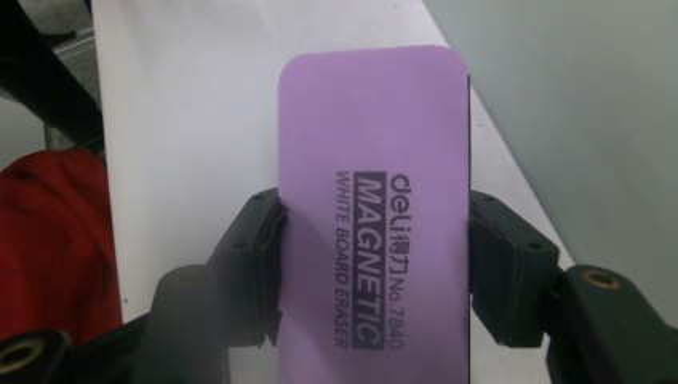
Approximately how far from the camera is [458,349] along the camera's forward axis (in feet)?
0.239

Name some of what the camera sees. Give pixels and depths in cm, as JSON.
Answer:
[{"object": "purple whiteboard eraser", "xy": [371, 208], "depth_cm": 7.9}]

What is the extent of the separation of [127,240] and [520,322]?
0.545 feet

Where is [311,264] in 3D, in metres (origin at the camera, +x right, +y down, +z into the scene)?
(-0.006, 0.017, 0.082)

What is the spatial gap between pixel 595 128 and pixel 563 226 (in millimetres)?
41

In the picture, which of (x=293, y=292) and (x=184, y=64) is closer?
(x=293, y=292)

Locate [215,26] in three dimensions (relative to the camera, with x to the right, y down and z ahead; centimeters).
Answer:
(-7.2, -9.6, 20.2)

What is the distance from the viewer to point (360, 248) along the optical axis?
78 millimetres

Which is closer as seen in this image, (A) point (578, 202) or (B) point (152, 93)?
(A) point (578, 202)

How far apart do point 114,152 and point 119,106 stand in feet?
0.094

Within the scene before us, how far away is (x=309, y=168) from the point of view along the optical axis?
0.272 ft

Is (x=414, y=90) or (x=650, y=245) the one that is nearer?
(x=414, y=90)

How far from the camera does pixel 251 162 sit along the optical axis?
171 millimetres

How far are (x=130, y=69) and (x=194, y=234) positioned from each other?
4.34 inches

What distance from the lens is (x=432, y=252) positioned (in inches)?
3.00

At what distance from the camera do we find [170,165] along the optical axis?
17.5 cm

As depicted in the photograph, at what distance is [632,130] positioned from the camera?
4.43 inches

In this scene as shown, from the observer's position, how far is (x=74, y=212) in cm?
26.1
